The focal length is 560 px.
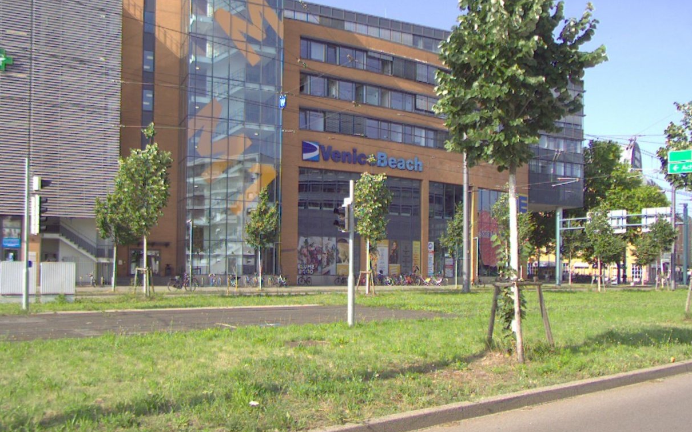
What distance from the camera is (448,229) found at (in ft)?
166

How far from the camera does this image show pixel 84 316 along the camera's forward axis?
1459 cm

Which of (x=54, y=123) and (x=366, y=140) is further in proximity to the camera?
(x=366, y=140)

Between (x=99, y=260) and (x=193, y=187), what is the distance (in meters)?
10.1

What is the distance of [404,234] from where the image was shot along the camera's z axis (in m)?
58.1

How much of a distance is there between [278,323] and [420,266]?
154 ft

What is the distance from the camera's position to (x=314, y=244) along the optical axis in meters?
52.5

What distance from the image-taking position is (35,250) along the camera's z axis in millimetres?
36217

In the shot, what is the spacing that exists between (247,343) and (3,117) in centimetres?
3439

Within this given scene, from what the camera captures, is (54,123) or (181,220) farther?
(181,220)

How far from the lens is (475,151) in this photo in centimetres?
850

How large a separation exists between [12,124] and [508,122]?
1466 inches

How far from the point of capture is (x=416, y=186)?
5963cm

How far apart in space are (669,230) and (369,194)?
3282 centimetres

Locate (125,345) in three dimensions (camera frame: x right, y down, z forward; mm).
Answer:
(-3726, 2095, 9091)

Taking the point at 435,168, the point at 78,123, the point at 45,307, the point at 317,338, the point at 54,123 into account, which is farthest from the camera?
the point at 435,168

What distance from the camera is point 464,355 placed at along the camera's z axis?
8.25 metres

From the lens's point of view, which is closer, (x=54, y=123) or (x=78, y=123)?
(x=54, y=123)

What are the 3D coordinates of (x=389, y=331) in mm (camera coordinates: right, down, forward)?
(897, 2353, 11908)

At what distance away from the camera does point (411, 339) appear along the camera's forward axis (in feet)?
33.7

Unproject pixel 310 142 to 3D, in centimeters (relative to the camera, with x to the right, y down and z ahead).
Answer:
(-335, -653, 5236)

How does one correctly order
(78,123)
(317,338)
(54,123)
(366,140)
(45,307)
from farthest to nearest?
(366,140), (78,123), (54,123), (45,307), (317,338)

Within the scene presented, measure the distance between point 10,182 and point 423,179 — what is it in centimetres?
3866
